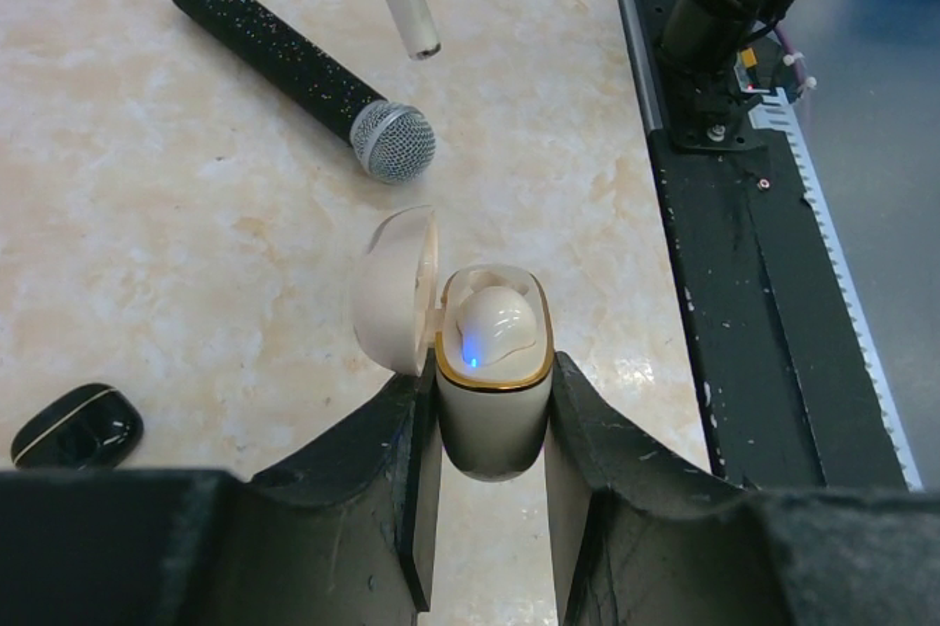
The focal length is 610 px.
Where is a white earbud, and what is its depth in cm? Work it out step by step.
Position in the image: (495, 316)
Endpoints: (462, 337), (530, 306)
Size in the image = √((530 − 462)² + (337 − 306)²) = 75 px
True size ≈ 1.4 cm
Depth = focal length × true size / size in the image = 610 × 1.4 / 75 = 11.4 cm
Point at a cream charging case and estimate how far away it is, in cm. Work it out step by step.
Position in the image: (495, 393)
Endpoints: (379, 227), (543, 432)
Size in the image = √((543 − 379)² + (432 − 227)²) = 263 px
True size ≈ 4.9 cm
Depth = focal length × true size / size in the image = 610 × 4.9 / 263 = 11.4 cm
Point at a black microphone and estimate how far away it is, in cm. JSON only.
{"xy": [379, 127], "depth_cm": 37.0}
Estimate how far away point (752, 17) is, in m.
0.416
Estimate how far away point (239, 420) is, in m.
0.326
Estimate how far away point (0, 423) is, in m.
0.307
